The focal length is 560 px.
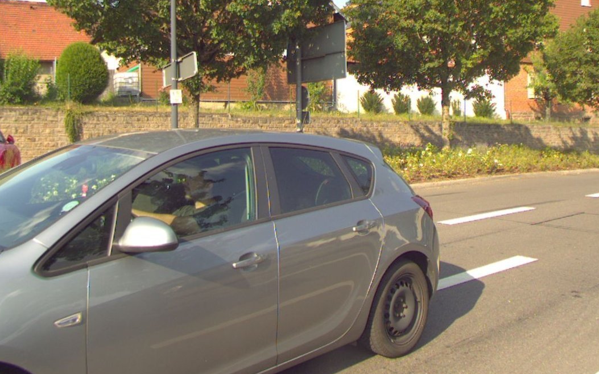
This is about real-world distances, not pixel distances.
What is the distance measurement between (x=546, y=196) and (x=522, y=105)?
24454mm

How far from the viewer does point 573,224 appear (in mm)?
9195

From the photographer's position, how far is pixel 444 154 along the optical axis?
16.5 metres

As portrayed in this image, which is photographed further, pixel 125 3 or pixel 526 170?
pixel 526 170

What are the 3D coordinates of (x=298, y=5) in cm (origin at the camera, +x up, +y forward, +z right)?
(375, 1187, -2)

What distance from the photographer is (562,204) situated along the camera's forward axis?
11.6 meters

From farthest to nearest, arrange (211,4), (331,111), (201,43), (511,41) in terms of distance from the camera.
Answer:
(331,111) > (511,41) > (201,43) > (211,4)

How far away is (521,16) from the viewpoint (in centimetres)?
1688

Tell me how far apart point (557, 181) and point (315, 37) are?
7875mm

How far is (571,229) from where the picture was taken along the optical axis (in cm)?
872

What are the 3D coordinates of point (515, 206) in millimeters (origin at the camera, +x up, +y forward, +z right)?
(-330, 11038, 4040)

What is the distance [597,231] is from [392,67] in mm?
10583

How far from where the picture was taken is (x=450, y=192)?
42.7ft

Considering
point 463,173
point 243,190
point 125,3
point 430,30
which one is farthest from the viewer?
point 430,30

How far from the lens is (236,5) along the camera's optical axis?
452 inches

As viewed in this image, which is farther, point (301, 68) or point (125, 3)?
point (301, 68)

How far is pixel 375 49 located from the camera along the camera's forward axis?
17.9 m

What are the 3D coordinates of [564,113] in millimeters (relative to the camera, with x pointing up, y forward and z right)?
(4552, 36883, 16770)

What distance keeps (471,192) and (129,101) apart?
16.7 metres

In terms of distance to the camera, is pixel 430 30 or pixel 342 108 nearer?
pixel 430 30

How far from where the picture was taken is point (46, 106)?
20042 mm

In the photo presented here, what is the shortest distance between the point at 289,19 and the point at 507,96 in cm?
2639

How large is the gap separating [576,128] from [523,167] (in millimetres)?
16888
